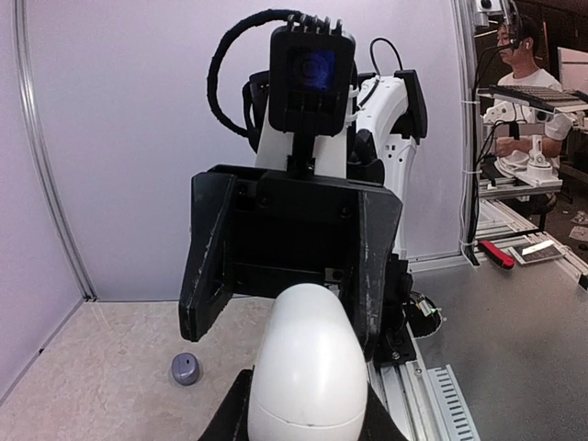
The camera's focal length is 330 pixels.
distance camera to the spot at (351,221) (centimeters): 15.7
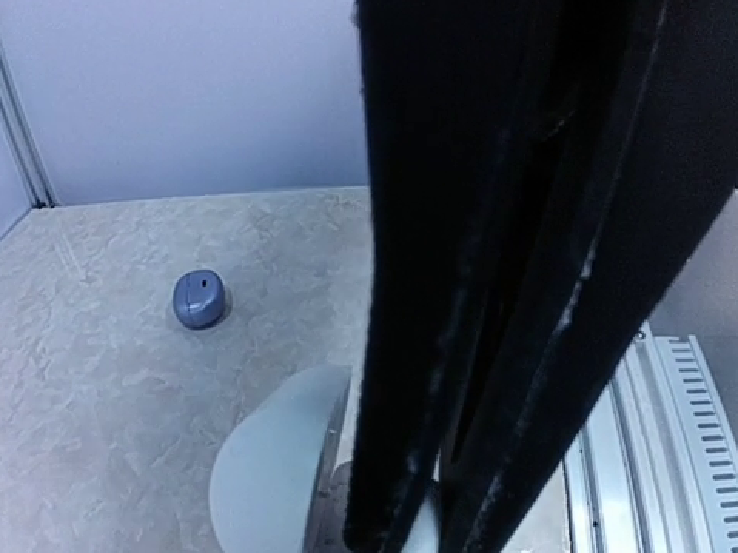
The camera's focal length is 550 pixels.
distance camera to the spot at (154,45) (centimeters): 63.9
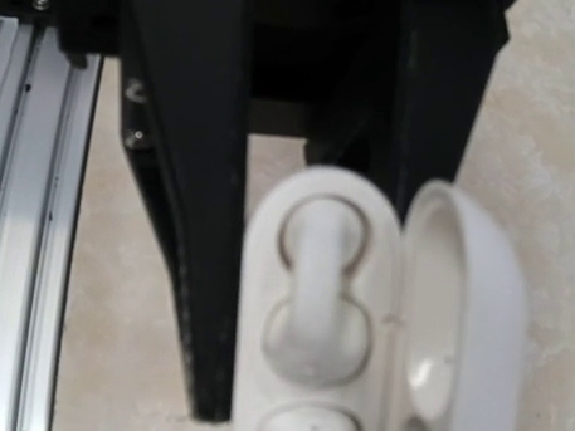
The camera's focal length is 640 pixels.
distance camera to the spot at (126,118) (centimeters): 13.3
